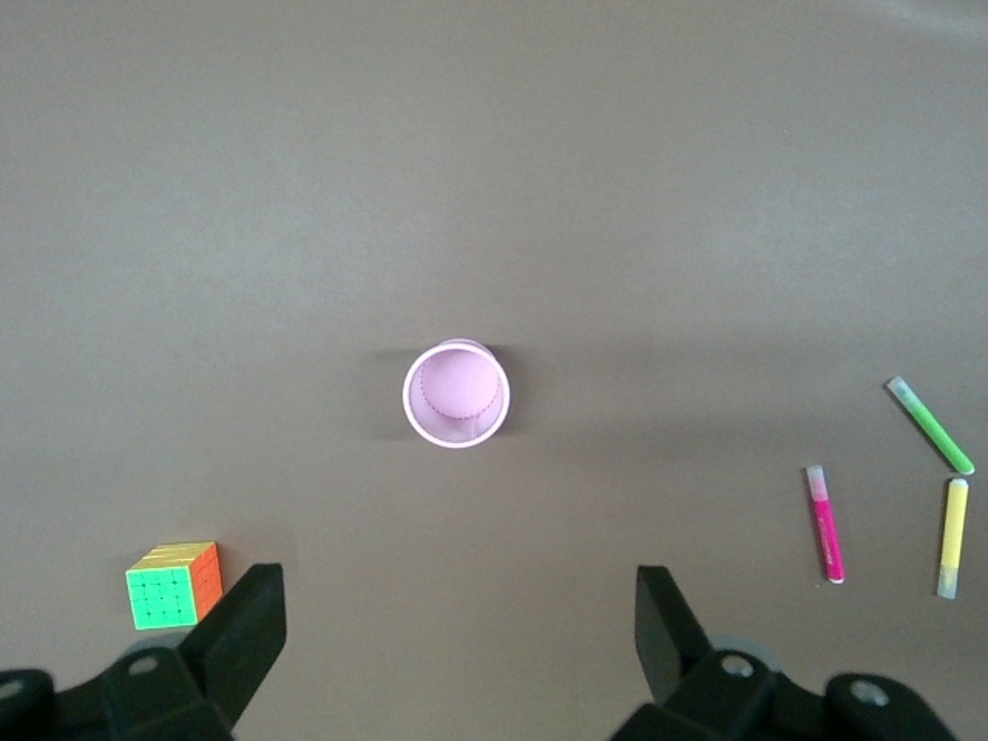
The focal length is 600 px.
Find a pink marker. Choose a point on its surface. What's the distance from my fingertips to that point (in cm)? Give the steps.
Where the fingertips would meet: pixel (461, 603), depth ≈ 16.4 cm
Pink marker: pixel (814, 474), depth ≈ 62.2 cm
Ahead = object depth - fingertip depth = 62.2 - 16.4 = 45.8 cm
Right of the fingertips ≈ 34.0 cm
Down from the fingertips ≈ 4.0 cm
Distance = √(ahead² + right² + down²) = √(45.8² + 34.0² + 4.0²) = 57.2 cm
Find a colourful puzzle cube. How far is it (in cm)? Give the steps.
Location: (173, 585)
Edge pixels: (170, 546), (178, 625)
Span in pixels = √((178 - 170)² + (625 - 546)²) = 79 px
Physical span ≈ 7.8 cm
Distance = focal length × physical span / span in pixels = 600 × 7.8 / 79 = 59.2 cm
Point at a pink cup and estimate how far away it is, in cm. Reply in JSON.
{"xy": [457, 394], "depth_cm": 59.6}
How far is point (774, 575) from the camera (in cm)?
63.8
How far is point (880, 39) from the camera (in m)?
0.570
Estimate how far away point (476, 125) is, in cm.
57.1
